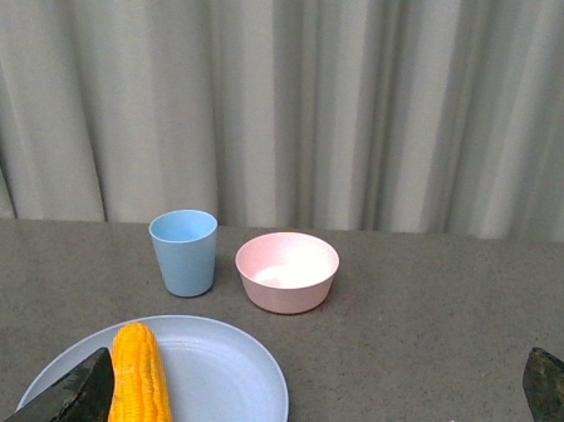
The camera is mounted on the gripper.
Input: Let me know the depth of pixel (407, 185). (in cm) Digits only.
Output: 72.3
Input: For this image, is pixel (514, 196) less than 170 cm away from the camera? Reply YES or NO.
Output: YES
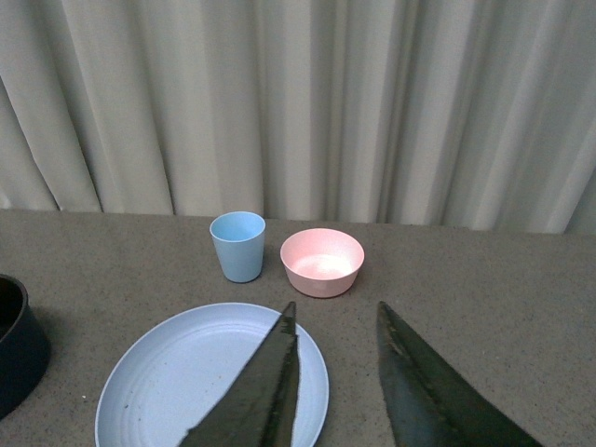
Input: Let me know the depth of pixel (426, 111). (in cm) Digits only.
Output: 59.0
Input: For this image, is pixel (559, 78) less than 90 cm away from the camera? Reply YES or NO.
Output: YES
